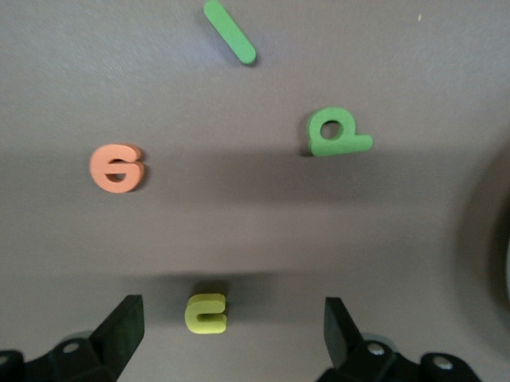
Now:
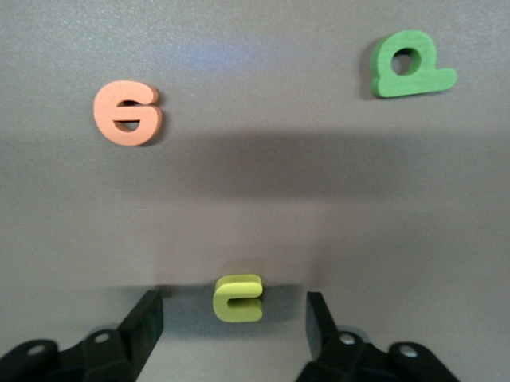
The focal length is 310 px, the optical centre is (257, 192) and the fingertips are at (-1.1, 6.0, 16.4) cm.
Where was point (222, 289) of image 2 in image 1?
[192, 306]
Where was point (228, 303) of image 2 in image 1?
[197, 317]
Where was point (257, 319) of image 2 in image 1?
[222, 331]
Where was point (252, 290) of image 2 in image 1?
[217, 307]
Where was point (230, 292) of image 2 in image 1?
[199, 308]
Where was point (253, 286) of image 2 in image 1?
[217, 304]
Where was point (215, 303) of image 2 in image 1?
[187, 316]
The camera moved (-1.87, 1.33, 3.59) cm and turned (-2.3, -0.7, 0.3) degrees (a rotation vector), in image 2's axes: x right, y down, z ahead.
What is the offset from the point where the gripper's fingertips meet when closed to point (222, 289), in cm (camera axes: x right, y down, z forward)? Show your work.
In image 1: (192, 306)
Lens distortion: small
Without the rotation = (192, 306) rotated by (2.3, 0.7, -0.3) degrees = (197, 292)
Parallax in x = 197 - 222 = -25 px
Pixels from centre = 197 - 257 = -60 px
Depth = (focal length * move right - pixels from centre * move ahead) / parallax = (310 * (-1.87) - (-60) * 3.59) / (-25) = (-579.7 - (-215.4)) / (-25) = -364.3 / (-25) = 14.6 cm
Right of the camera = (x - centre x) * depth / focal length = (222 - 257) * 14.6 / 310 = -1.6 cm
Down from the camera = (y - centre y) * depth / focal length = (289 - 192) * 14.6 / 310 = 4.6 cm
Offset = (right, down, depth) - fingertips = (-1.6, 4.6, 14.6) - (-1.1, 6.0, 16.4) = (-0.5, -1.4, -1.8) cm
Is that point where the fingertips would close? maybe
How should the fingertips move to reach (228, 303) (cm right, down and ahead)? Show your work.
In image 1: (197, 317)
Lens distortion: small
Without the rotation = (197, 317) rotated by (2.3, 0.7, -0.3) degrees = (202, 303)
Parallax in x = 202 - 228 = -26 px
Pixels from centre = 202 - 257 = -55 px
Depth = (focal length * move right - pixels from centre * move ahead) / parallax = (310 * (-1.87) - (-55) * 3.59) / (-26) = (-579.7 - (-197.45)) / (-26) = -382.25 / (-26) = 14.7 cm
Right of the camera = (x - centre x) * depth / focal length = (228 - 257) * 14.7 / 310 = -1.4 cm
Down from the camera = (y - centre y) * depth / focal length = (303 - 192) * 14.7 / 310 = 5.3 cm
Offset = (right, down, depth) - fingertips = (-1.4, 5.3, 14.7) - (-1.1, 6.0, 16.4) = (-0.3, -0.7, -1.7) cm
Is that point where the fingertips would close? yes
